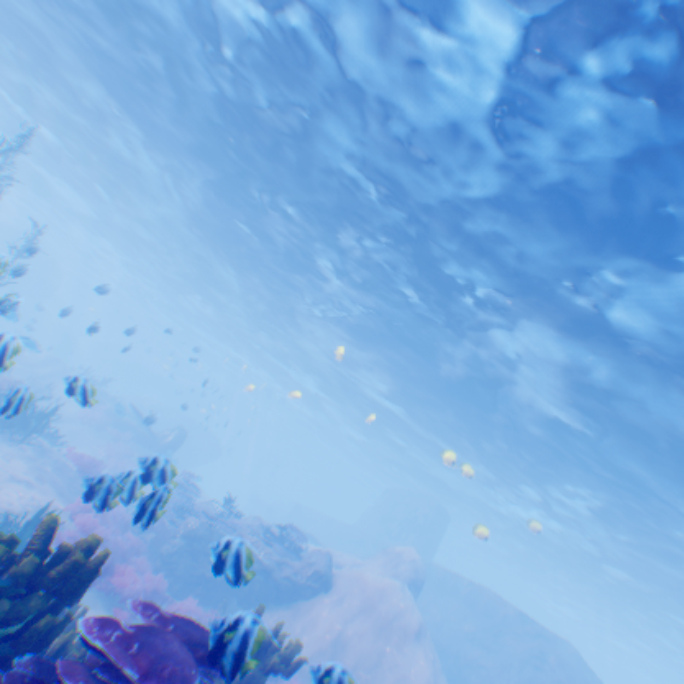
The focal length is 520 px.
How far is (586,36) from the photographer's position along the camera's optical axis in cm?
859

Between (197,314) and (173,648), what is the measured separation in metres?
45.7

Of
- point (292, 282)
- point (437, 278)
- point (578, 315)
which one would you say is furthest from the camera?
point (292, 282)

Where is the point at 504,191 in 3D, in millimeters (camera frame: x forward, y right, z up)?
(13068, 4297, 3996)

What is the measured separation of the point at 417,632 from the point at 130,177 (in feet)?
87.4

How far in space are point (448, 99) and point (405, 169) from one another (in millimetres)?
3257

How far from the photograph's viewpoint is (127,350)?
57900mm

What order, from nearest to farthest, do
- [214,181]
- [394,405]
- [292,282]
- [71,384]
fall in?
[71,384] < [214,181] < [292,282] < [394,405]

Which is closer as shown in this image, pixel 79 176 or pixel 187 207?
pixel 187 207

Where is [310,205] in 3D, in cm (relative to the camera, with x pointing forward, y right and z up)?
(2023, -113, 534)

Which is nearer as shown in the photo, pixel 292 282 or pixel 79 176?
pixel 292 282

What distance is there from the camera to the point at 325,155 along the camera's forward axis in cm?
1686

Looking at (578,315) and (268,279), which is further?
(268,279)

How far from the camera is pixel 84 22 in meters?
19.7

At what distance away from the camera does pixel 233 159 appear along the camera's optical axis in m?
21.1

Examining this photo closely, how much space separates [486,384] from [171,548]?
1369 centimetres

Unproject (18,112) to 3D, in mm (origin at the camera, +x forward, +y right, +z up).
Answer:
(33307, -19247, 14046)

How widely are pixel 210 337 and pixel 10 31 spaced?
106 feet

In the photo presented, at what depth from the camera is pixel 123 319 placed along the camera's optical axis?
83.6 meters

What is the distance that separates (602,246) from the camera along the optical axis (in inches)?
490

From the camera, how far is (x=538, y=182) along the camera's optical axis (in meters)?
12.1

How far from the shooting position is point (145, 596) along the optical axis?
13.8m

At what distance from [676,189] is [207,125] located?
16684 mm
